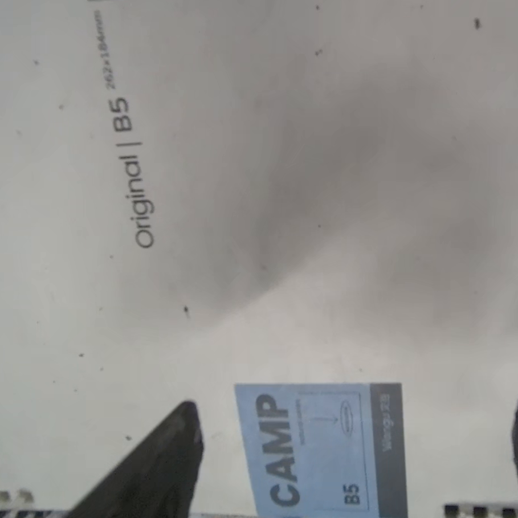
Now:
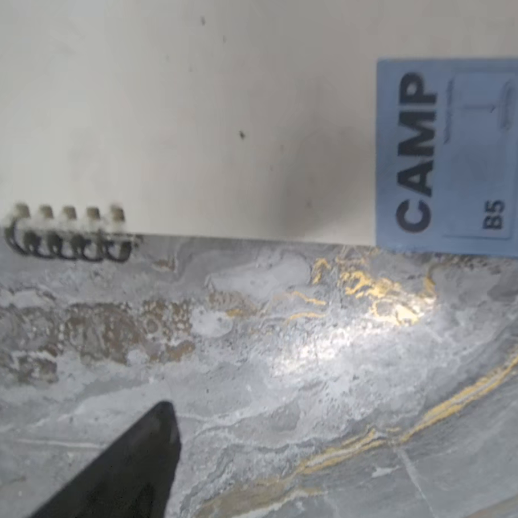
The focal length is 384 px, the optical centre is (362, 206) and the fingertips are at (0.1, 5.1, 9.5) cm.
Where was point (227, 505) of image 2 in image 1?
out of view
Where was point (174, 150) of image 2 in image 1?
[69, 447]
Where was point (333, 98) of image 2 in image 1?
[202, 412]
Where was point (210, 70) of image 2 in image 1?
[91, 389]
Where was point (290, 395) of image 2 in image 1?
out of view
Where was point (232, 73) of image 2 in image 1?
[110, 391]
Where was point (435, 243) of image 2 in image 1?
[307, 513]
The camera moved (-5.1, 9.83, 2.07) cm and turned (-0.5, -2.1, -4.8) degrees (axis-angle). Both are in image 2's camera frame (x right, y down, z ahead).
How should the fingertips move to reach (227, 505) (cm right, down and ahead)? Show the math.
In image 1: out of view, so can't triangulate
Estimated depth: about 17.2 cm
Right of the camera: about -6.0 cm
Down from the camera: about 12.5 cm
From the fingertips = (right, down, depth) - fingertips = (-6.0, 12.5, 17.2) - (0.1, 5.1, 9.5) = (-6.1, 7.4, 7.7) cm
Would the fingertips close on that exact spot? no
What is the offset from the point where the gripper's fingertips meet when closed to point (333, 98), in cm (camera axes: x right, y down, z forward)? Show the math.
In image 1: (202, 412)
Lens distortion: small
Without the rotation = (202, 412) rotated by (0.5, 2.1, 4.8) degrees = (203, 391)
Parallax in y = 391 - 98 = 293 px
Pixels from centre = 391 - 206 = 185 px
Depth = (focal length * move down - pixels from centre * move ahead) / parallax = (384 * 9.83 - 185 * 2.07) / 293 = (3774.72 - 382.95) / 293 = 3391.77 / 293 = 11.6 cm
Right of the camera: about -0.9 cm
Down from the camera: about -3.0 cm
From the fingertips = (right, down, depth) - fingertips = (-0.9, -3.0, 11.6) - (0.1, 5.1, 9.5) = (-1.0, -8.1, 2.1) cm
Would the fingertips close on that exact spot? no
